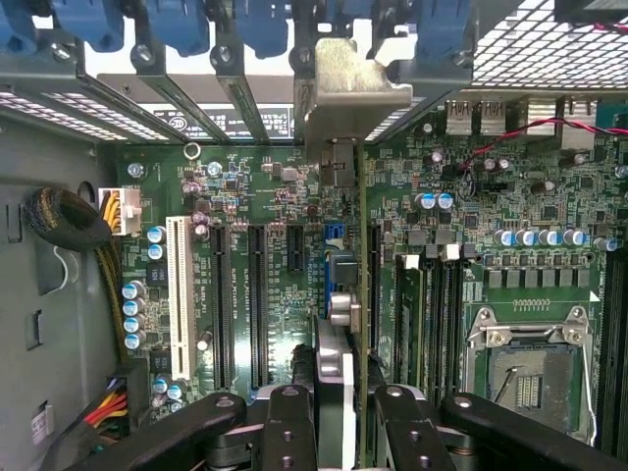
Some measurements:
### How far does the camera sit from the spot at pixel [534, 223]? Round it.
0.22m

### Is the spot at pixel [420, 280] farther from the camera than the spot at pixel [328, 411]?
Yep

### What's the depth to the spot at pixel [119, 304]? Round it.
0.21m

### does the spot at pixel [456, 144] sit further than 0.1m away from the lens
Yep

### What is the distance between the spot at pixel [534, 223] and the spot at pixel [456, 144], measured point to point? Round it.
0.06m

### What's the camera depth reading for the spot at pixel [162, 353]? Round it.
0.21m

